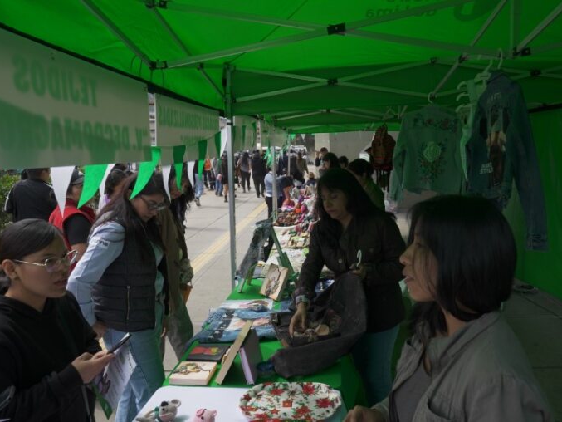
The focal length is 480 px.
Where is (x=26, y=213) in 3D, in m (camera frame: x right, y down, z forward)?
(-2.64, 0.02, 5.09)

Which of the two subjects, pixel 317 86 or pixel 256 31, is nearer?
pixel 256 31

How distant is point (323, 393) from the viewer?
88.0 inches

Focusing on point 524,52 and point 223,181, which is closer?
point 524,52

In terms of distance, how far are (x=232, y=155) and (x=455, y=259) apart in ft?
12.1

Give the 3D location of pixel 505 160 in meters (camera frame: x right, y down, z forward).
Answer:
(1.23, -0.28, 2.55)

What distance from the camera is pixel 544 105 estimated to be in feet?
18.4

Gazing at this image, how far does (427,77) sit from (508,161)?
1832 millimetres

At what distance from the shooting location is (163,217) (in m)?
3.35

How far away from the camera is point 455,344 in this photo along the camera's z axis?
1178mm

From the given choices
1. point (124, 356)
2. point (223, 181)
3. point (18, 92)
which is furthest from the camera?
point (223, 181)

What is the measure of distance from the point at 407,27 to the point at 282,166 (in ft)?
53.8

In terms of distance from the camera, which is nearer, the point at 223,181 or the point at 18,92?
the point at 18,92

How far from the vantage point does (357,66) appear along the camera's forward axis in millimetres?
4272

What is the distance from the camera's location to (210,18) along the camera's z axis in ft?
8.65

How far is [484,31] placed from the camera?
9.81ft

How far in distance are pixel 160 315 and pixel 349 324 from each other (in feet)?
3.97

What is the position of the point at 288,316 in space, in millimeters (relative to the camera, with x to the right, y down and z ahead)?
(48, 655, 2974)

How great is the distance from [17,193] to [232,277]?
241 cm

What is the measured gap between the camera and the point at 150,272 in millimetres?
2805

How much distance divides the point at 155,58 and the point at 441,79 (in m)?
2.59

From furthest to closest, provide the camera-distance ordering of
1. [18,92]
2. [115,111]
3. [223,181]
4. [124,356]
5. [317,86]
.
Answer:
[223,181], [317,86], [124,356], [115,111], [18,92]

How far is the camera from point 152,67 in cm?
250
